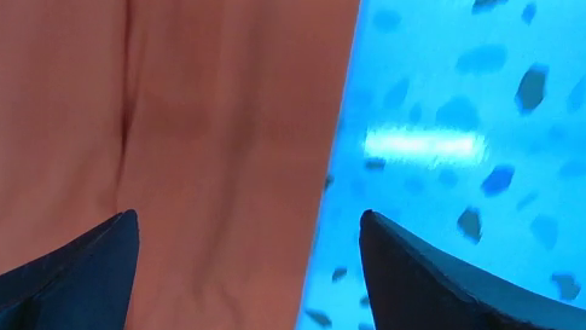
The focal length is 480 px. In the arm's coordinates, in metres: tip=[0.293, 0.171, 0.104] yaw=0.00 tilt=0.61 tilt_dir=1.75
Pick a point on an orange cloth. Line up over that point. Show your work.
Orange cloth: pixel (148, 25)
Going straight down, the gripper lands at: (272, 153)
Error right in the image ≈ -0.058 m
Error up in the image ≈ 0.061 m
Image right, in the arm's axes = (cos(yaw), sin(yaw)) = (cos(0.00), sin(0.00)) = (1.000, 0.000)
Image up, in the arm's axes = (-sin(yaw), cos(yaw)) = (0.000, 1.000)
Move = error right × image right + error up × image up = -0.058 × (1.000, 0.000) + 0.061 × (0.000, 1.000) = (-0.058, 0.061) m
New position = tip + move = (0.293, 0.171) + (-0.058, 0.061) = (0.235, 0.232) m
Length of the move = √((-0.058)² + 0.061²) = 0.084 m
Already lined up (within 0.02 m)? 0.084 ≥ 0.02, so no
